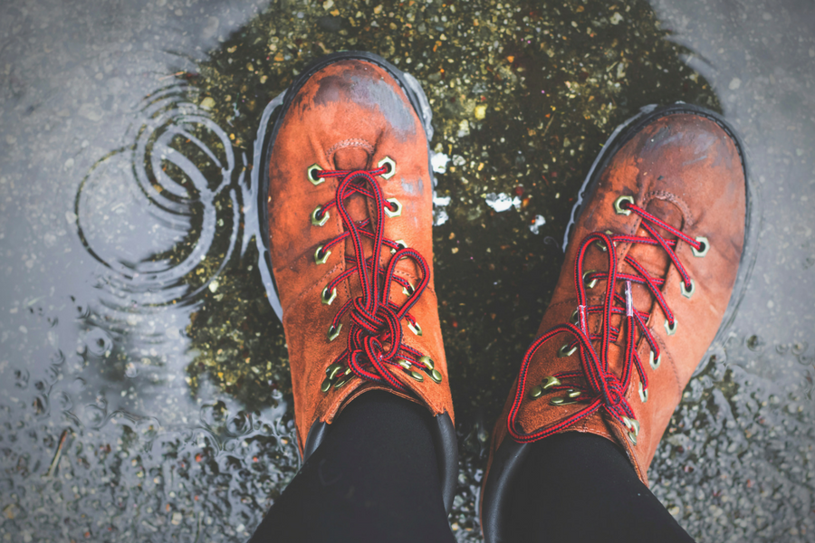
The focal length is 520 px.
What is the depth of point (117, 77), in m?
0.33
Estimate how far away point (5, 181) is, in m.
0.33
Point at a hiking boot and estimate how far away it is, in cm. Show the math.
Location: (357, 247)
Edges: (339, 55), (447, 504)
Size in the image = √((447 − 339)² + (504 − 55)²) = 462 px
Actual size ≈ 27.0 cm
Distance from the camera = focal length × actual size / size in the image = 520 × 27.0 / 462 = 30.4 cm
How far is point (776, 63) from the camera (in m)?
0.33
